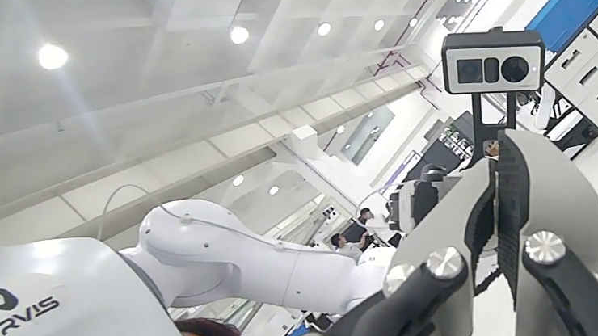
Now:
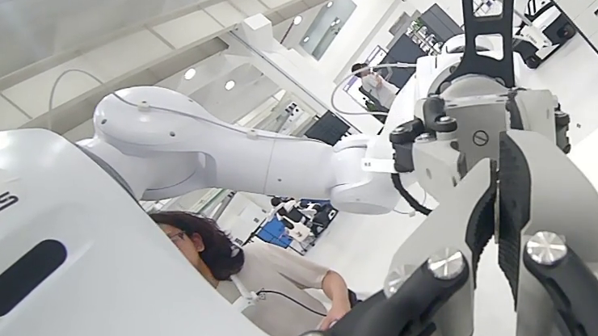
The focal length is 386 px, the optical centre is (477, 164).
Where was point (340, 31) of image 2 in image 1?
[379, 139]
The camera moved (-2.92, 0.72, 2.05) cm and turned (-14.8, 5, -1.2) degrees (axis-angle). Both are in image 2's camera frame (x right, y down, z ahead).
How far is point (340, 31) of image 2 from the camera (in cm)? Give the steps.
In image 1: (379, 139)
Lens distortion: small
With the camera's turn undone = (379, 139) rotated by (14.8, -5, 1.2) degrees = (337, 30)
Disparity in x = 337 - 340 = -3 px, too small to triangulate
Depth: about 586.2 cm
